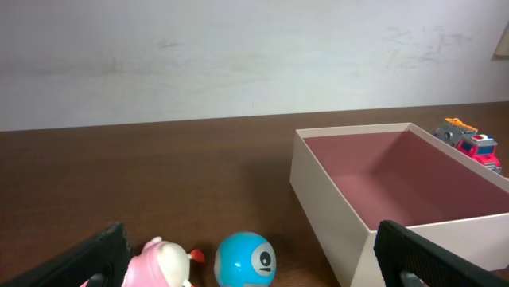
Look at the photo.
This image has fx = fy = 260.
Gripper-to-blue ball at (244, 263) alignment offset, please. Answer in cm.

Left: 0.9 cm and down: 11.9 cm

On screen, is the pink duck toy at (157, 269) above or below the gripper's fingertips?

Below

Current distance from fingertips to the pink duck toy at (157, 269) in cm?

Roughly 17.4 cm

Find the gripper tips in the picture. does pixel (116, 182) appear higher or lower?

Higher

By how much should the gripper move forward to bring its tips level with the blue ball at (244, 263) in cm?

Roughly 8.5 cm

